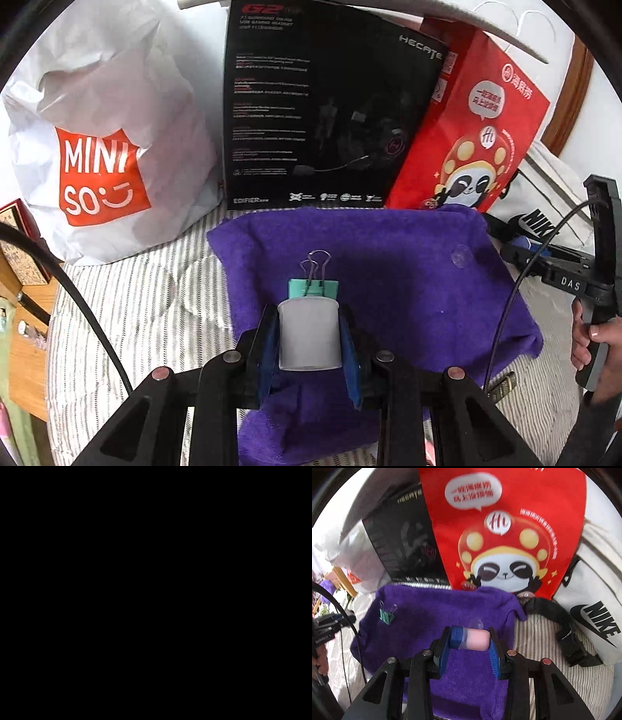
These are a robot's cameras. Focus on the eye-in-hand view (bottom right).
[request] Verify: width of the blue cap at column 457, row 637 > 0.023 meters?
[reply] No
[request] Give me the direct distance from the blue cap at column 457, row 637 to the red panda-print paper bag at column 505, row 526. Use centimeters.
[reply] 14.7 centimeters
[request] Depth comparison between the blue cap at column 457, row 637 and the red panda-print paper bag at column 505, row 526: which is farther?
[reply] The red panda-print paper bag
